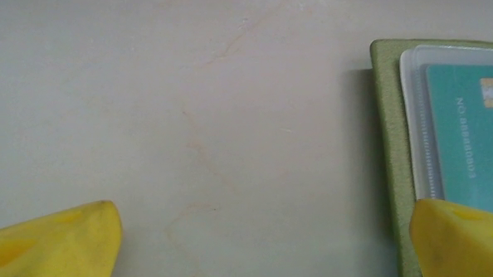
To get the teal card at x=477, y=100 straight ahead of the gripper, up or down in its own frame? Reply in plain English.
In the gripper frame, pointing straight at the teal card at x=477, y=100 requires the gripper to move up.
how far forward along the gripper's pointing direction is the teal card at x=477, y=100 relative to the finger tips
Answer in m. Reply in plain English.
Depth-wise, along the approach, the teal card at x=477, y=100 lies in front of the fingers by 0.034 metres.
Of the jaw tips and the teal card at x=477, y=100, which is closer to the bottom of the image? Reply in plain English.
The jaw tips are closer to the bottom edge than the teal card at x=477, y=100.
